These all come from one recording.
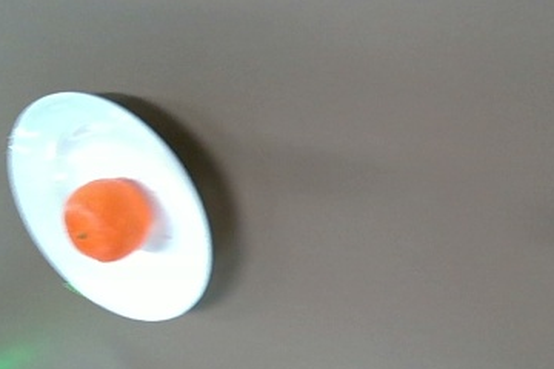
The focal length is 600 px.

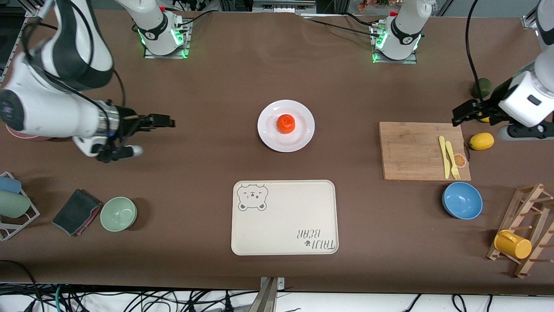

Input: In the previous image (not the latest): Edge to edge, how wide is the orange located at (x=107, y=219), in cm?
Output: Just about 7.6 cm.
